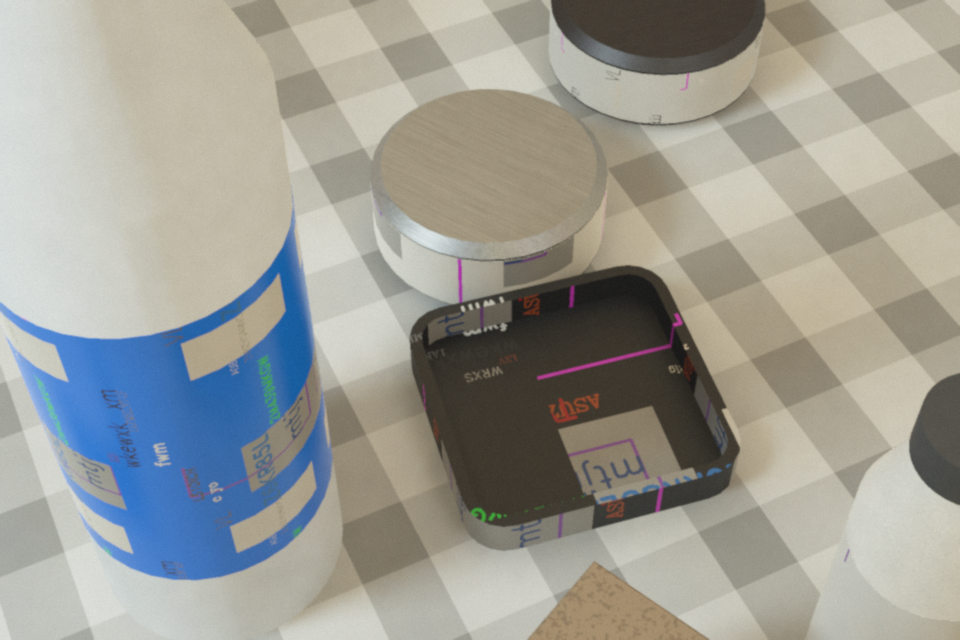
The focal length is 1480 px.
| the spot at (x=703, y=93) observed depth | 572 millimetres |
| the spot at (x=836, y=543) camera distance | 467 millimetres |
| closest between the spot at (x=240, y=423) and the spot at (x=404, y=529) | The spot at (x=240, y=423) |
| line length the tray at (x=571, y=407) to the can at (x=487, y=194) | 81 millimetres |
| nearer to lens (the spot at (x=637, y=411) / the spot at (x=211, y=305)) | The spot at (x=211, y=305) |
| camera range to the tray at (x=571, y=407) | 497 millimetres |
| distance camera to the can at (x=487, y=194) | 516 millimetres |
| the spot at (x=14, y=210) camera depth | 302 millimetres |
